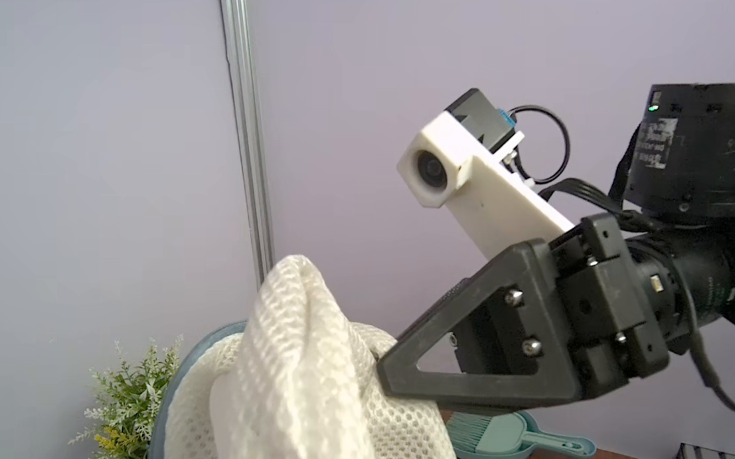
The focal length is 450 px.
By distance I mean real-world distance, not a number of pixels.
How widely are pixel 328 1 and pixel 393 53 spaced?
10.8cm

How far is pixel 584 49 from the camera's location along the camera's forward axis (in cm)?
54.8

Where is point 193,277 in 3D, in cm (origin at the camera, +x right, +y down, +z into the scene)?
(-26.6, 7.3, 67.6)

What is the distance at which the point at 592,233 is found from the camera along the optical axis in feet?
0.599

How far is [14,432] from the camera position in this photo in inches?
18.19

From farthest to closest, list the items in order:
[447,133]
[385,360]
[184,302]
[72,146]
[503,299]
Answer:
[184,302] > [72,146] > [447,133] > [503,299] > [385,360]

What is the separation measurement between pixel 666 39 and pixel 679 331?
1.372 feet

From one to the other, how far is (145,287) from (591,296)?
583 millimetres

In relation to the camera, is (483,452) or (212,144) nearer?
(483,452)

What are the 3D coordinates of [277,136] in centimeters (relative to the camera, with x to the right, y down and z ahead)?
(-14.1, -12.5, 73.3)

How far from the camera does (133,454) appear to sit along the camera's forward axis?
42.9 cm

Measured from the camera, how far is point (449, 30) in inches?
23.59

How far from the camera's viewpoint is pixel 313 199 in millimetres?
732

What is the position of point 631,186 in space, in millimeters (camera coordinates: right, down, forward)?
(137, -18, 245)

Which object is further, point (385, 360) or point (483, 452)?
point (483, 452)

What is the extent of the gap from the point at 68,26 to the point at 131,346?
352 millimetres

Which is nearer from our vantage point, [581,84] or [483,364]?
[483,364]

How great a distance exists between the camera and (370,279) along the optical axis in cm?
72.8

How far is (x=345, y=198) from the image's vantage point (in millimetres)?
711

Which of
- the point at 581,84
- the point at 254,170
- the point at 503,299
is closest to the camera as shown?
the point at 503,299

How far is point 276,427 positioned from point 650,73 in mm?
576

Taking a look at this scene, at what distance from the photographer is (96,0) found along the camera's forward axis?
53.6 centimetres

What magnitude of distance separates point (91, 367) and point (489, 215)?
54.2 cm
